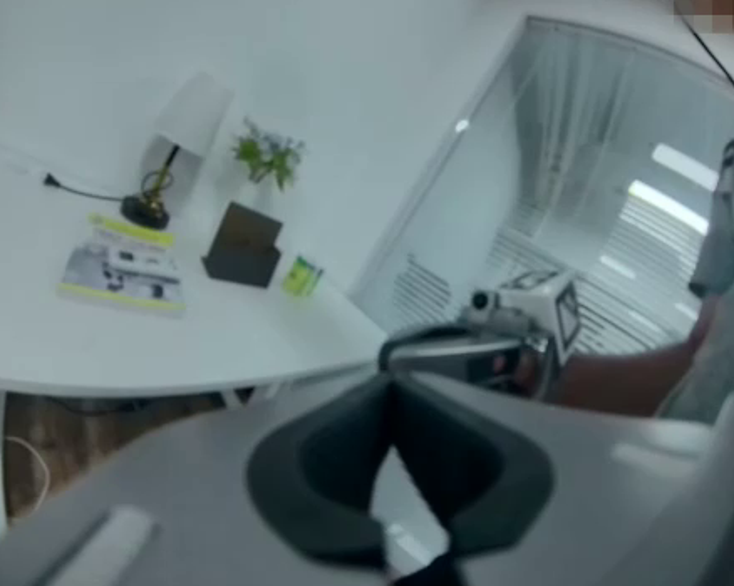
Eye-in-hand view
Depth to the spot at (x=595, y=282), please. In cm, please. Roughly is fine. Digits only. 57
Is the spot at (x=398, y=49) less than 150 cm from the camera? yes
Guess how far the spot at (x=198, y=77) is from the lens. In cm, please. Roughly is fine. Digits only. 38
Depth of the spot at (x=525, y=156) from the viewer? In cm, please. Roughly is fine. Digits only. 70
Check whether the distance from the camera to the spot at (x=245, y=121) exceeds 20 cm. yes
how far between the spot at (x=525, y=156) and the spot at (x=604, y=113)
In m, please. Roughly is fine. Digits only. 0.37
